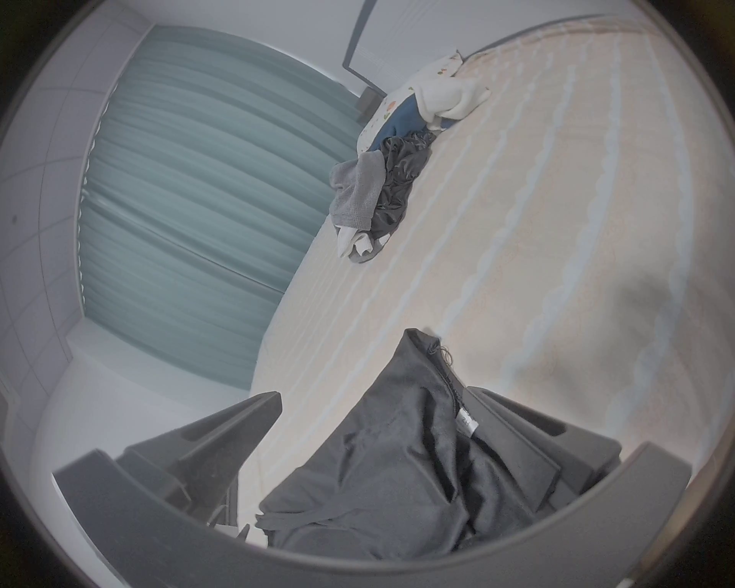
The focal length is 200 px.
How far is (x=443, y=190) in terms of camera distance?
276 millimetres

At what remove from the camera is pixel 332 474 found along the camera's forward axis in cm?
19.3

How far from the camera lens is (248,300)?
5.522ft

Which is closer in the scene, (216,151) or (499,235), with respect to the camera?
(499,235)

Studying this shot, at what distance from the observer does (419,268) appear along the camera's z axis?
25.5cm

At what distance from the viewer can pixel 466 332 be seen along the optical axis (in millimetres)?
165

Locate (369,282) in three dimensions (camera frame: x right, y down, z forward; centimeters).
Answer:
(0.5, -2.1, 35.2)

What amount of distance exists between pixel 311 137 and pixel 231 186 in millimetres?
692

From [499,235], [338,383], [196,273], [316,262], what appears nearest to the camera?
[499,235]

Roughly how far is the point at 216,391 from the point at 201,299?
1279 millimetres

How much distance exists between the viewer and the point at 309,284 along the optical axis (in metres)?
0.797

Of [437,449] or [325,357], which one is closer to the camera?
[437,449]

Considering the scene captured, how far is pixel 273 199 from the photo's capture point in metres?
1.340

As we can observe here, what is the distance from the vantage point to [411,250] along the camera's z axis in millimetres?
285

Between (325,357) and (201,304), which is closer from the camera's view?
(325,357)

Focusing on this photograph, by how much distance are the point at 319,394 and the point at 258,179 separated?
1.539m

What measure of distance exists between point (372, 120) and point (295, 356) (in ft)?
3.813

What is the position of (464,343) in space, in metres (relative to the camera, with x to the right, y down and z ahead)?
(0.085, 0.043, 0.161)

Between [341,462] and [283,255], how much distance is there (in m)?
1.632

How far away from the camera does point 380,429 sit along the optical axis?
0.583 feet

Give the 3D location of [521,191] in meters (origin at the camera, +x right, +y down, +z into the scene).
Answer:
(0.160, -0.106, 0.159)

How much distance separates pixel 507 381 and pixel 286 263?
172.6 centimetres

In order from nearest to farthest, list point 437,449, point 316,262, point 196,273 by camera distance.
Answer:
point 437,449
point 316,262
point 196,273
